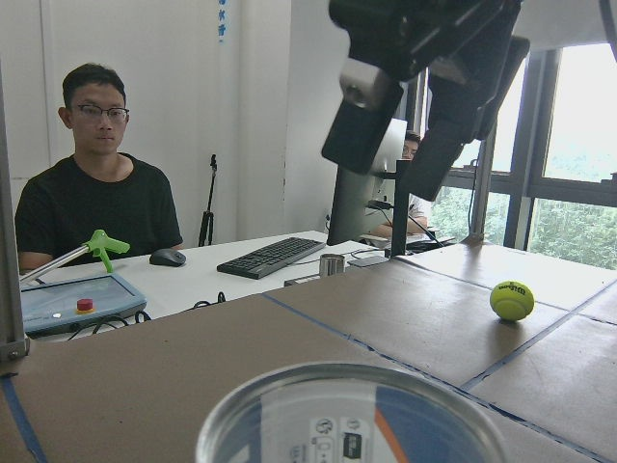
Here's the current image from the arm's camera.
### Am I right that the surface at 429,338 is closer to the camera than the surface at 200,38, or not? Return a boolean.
True

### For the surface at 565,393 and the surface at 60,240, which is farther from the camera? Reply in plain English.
Of the surface at 565,393 and the surface at 60,240, the more remote from the camera is the surface at 60,240.

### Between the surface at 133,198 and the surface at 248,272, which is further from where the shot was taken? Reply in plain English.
Of the surface at 248,272 and the surface at 133,198, the camera is farther from the surface at 133,198.

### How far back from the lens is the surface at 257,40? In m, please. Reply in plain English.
The depth at the surface at 257,40 is 2.28 m.

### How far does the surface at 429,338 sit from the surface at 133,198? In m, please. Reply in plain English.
The actual distance between the surface at 133,198 and the surface at 429,338 is close to 1.05 m.

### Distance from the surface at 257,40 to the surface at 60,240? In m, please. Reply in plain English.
The vector from the surface at 60,240 to the surface at 257,40 has a length of 1.49 m.

